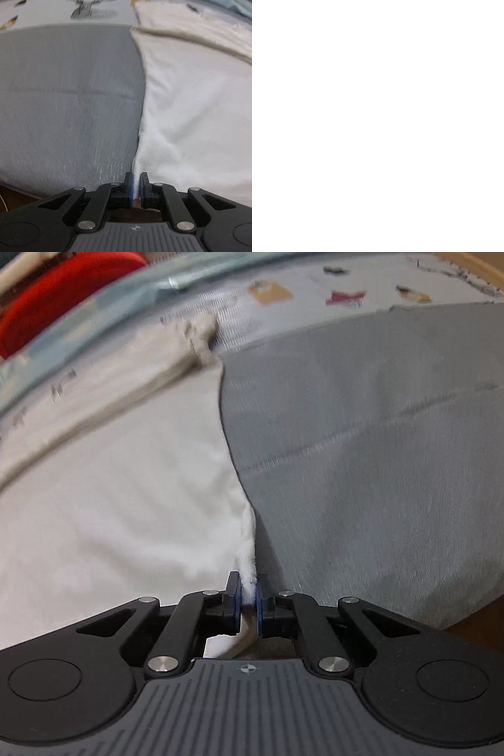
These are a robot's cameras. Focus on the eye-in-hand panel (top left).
### Length of the straight line joining the grey mat at pixel x=51, y=102 and the pale printed sheet at pixel x=51, y=4?
1: 0.196m
2: 1.570m
3: 0.785m
4: 0.392m
4

### Checking: how far is the white garment at pixel x=214, y=119 from the spot at pixel x=93, y=131?
1: 0.077m
2: 0.170m
2

### Camera distance of the pale printed sheet at pixel x=51, y=4?
1: 0.377m
2: 1.456m
3: 0.741m
1

### Estimate how far from the lens the white garment at pixel x=214, y=119 is.
1: 0.069m
2: 0.038m
3: 0.123m
4: 0.222m
4

### Do you think the spot at pixel x=93, y=131 or the spot at pixel x=94, y=24 is closer to the camera?
1: the spot at pixel x=93, y=131
2: the spot at pixel x=94, y=24
1

### Please determine how far apart the spot at pixel x=57, y=76 and the spot at pixel x=113, y=124 are.
1: 0.222m
2: 0.126m
2

### what depth is the grey mat at pixel x=51, y=102 at
1: 0.222m
2: 0.111m
1

### What distance is the spot at pixel x=113, y=124 from the camera at?
1: 0.025m
2: 0.213m
3: 0.051m
4: 0.105m
2

